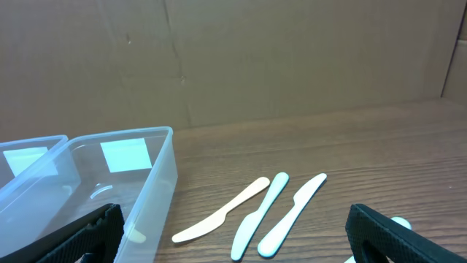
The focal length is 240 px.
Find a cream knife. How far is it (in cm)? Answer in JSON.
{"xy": [222, 211], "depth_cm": 34.8}
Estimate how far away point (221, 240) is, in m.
0.305
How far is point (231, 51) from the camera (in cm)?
55.7
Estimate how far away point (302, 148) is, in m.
0.476
